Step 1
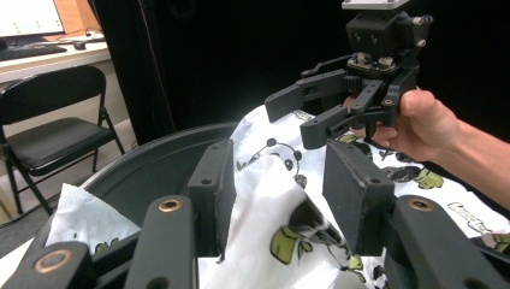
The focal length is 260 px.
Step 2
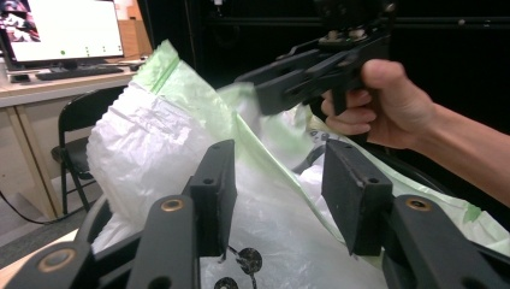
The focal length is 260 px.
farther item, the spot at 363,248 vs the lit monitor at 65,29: The lit monitor at 65,29.
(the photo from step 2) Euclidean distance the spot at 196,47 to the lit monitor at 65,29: 0.8 m.
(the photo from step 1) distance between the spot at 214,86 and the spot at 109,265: 1.6 m.
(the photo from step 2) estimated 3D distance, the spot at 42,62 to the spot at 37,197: 0.8 m.
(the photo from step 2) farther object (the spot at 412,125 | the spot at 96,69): The spot at 96,69.
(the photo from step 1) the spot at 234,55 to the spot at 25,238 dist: 1.4 m.
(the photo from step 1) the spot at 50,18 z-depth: 1.5 m.
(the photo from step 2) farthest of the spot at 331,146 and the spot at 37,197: The spot at 37,197.
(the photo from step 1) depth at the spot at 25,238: 1.2 m.
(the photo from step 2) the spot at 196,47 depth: 1.6 m.
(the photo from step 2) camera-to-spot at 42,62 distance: 1.5 m.
